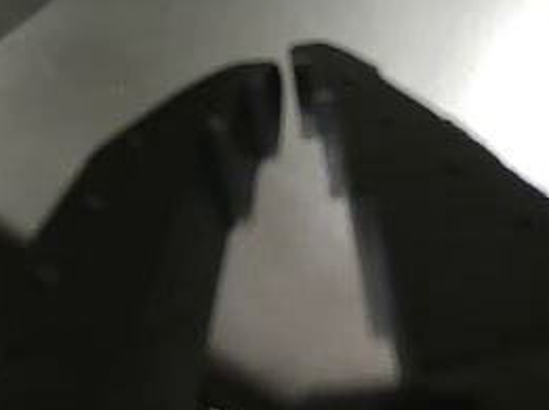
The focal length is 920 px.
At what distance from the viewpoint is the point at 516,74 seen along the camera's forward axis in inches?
5.75

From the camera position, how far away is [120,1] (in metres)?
0.202

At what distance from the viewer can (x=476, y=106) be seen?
0.511 feet

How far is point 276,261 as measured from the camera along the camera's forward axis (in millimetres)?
221

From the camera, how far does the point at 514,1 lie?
13.8 centimetres

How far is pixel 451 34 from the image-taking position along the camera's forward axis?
0.150 meters
